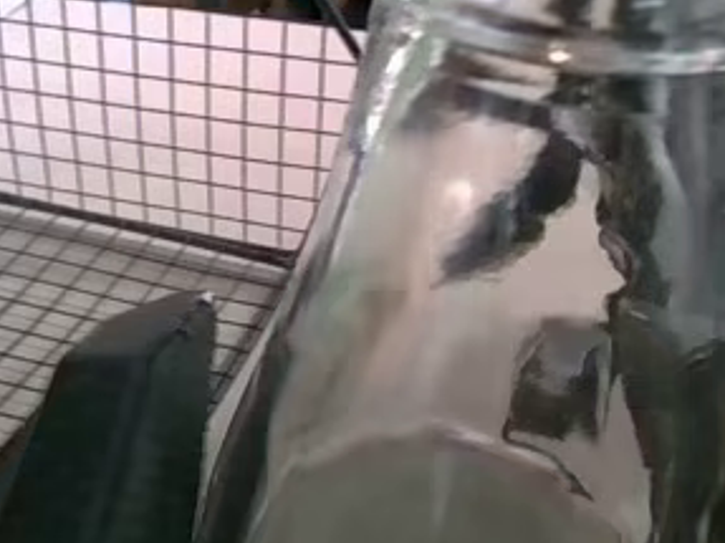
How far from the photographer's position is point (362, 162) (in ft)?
0.274

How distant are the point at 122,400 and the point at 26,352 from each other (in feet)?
0.782

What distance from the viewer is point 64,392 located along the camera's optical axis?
0.079 meters

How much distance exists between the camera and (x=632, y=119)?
0.074 metres

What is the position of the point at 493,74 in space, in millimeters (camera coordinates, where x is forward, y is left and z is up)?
(75, -10, 15)

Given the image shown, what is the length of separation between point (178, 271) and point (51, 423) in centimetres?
27.7

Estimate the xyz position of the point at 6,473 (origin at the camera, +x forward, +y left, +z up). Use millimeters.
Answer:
(71, 25, -14)

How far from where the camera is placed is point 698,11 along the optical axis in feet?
0.234

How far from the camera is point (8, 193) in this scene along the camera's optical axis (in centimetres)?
38.7

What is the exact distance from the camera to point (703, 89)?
0.075 m

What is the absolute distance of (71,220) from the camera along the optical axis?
0.374m

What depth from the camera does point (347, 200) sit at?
0.277 feet

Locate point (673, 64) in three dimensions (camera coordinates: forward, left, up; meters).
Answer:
(0.072, -0.022, 0.015)

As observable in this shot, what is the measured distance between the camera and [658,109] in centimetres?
7.4
